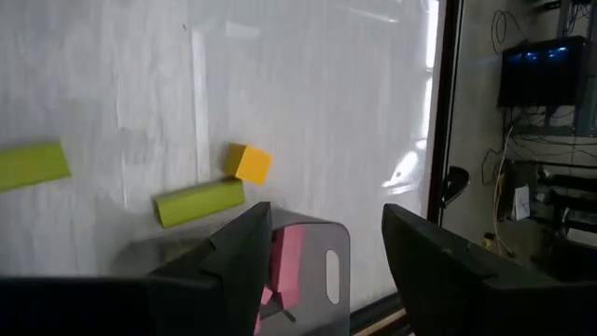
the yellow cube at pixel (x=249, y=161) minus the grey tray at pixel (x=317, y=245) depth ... -95 mm
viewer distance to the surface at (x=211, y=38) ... 268 mm
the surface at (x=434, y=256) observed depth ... 74 mm
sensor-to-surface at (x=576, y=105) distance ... 2333 mm
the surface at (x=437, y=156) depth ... 503 mm
